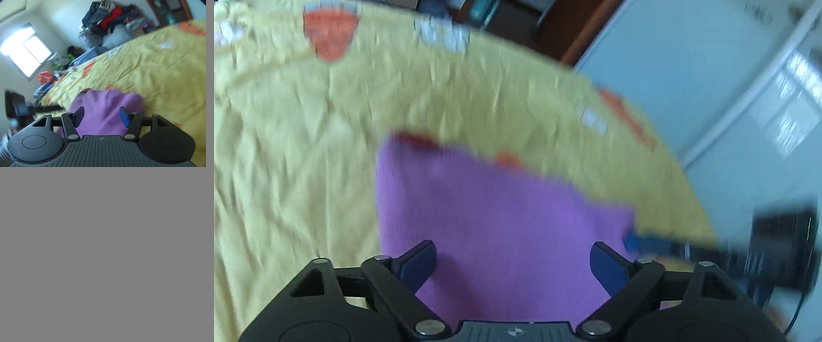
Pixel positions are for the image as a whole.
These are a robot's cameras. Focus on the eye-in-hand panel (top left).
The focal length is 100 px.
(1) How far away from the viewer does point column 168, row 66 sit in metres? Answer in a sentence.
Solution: It's about 0.2 m away.
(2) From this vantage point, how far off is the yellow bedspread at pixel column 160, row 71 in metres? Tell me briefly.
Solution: Roughly 0.2 m.
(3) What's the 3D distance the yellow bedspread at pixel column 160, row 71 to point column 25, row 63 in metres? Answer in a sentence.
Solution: I'd say 2.7 m.
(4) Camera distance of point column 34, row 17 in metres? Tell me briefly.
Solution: Looks like 2.0 m.
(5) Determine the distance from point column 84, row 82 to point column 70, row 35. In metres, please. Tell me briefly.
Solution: Roughly 2.7 m in a straight line.
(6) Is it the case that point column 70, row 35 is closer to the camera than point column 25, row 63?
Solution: no
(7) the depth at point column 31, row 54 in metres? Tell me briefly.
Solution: 2.0 m from the camera.
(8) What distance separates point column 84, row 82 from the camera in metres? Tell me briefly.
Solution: Close to 0.5 m.
